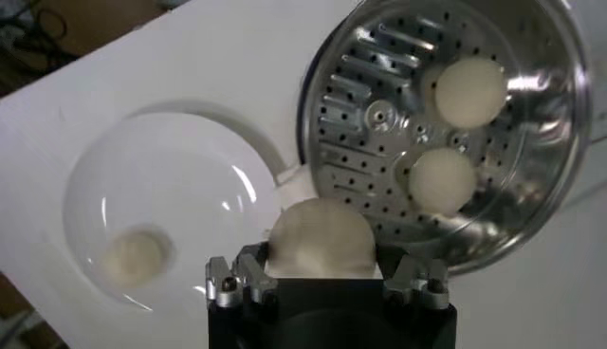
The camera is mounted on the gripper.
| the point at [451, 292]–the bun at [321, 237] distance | 48.4 cm |
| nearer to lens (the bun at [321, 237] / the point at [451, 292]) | the bun at [321, 237] |
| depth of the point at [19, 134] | 43.3 cm |
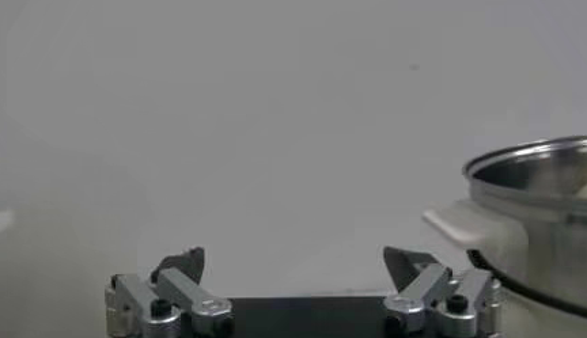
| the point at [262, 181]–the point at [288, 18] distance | 23.8 cm |
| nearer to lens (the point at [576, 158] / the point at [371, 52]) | the point at [576, 158] |
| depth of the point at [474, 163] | 42.4 cm |
